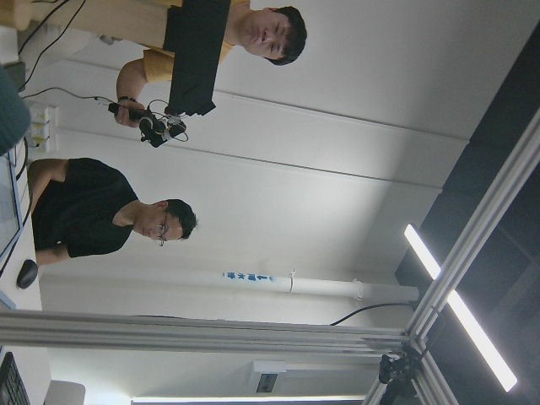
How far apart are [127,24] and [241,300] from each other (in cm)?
223.9

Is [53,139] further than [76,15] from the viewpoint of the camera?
Yes

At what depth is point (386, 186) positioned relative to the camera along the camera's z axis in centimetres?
298.7

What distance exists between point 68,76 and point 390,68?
6.481ft

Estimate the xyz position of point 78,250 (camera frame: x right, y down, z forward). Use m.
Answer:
(-0.891, 0.211, 1.825)

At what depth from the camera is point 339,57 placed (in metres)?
2.444

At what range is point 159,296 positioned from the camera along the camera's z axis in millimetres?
2770

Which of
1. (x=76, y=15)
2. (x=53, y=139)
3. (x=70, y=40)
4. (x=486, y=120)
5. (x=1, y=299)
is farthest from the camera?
(x=486, y=120)

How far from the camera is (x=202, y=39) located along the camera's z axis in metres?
1.038

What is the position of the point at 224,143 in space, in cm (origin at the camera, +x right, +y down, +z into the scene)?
(-31.1, -41.5, 263.0)

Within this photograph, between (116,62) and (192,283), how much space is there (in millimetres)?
1546

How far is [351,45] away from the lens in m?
2.414

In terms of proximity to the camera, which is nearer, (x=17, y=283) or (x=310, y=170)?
(x=17, y=283)

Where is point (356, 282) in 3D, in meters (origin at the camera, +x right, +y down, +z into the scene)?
(0.670, 0.603, 3.058)

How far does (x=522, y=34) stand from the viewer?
2.516 metres

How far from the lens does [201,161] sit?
267.6 cm

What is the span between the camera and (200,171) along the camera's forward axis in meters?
2.711

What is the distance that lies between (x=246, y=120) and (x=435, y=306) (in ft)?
6.551

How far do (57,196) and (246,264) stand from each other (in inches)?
68.91

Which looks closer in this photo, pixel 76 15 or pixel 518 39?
pixel 76 15

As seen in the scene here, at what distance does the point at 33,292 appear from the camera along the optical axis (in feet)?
4.757

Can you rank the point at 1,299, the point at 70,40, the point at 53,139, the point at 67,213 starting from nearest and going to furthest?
the point at 1,299 → the point at 70,40 → the point at 67,213 → the point at 53,139

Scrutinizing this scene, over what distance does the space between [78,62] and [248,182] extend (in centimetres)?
128.2
